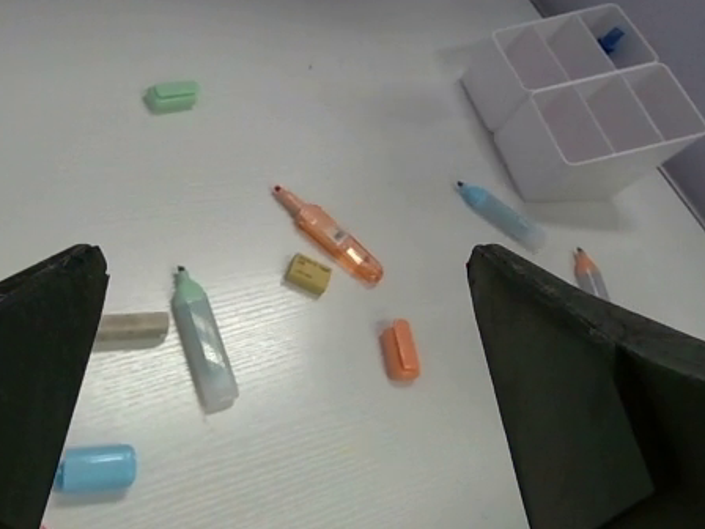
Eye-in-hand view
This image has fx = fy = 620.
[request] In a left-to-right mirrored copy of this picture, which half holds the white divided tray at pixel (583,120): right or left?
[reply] left
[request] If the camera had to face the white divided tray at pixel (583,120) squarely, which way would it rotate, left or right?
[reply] right
